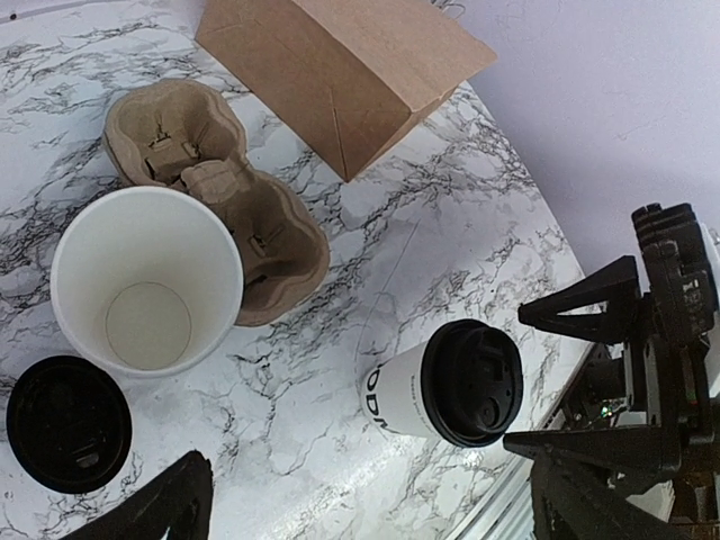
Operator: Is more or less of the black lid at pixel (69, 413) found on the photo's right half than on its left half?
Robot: Less
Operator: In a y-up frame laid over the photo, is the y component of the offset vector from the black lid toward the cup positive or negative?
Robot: Positive
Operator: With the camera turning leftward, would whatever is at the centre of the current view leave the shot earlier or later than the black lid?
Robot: Earlier
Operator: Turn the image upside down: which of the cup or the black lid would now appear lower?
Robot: The cup
